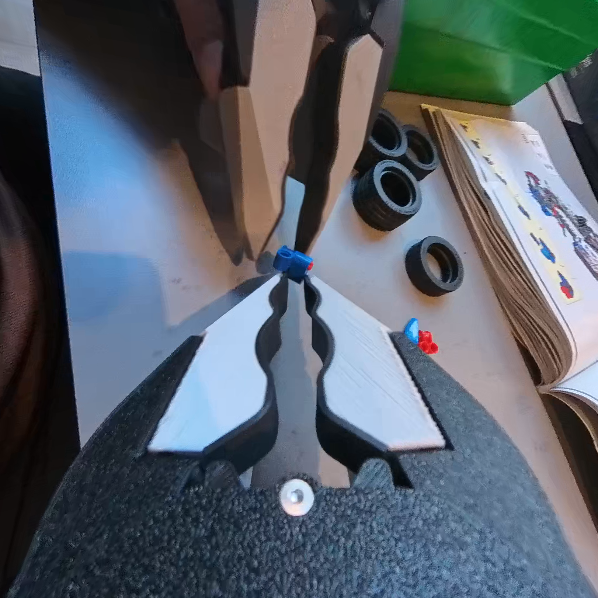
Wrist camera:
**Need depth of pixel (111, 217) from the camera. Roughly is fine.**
14 centimetres

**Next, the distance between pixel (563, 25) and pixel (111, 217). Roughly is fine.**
38 centimetres

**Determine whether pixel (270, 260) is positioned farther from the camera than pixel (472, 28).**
No

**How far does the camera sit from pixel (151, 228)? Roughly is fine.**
15 centimetres

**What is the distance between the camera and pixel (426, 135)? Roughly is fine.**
25 centimetres

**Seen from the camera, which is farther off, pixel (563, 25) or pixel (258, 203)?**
Pixel (563, 25)

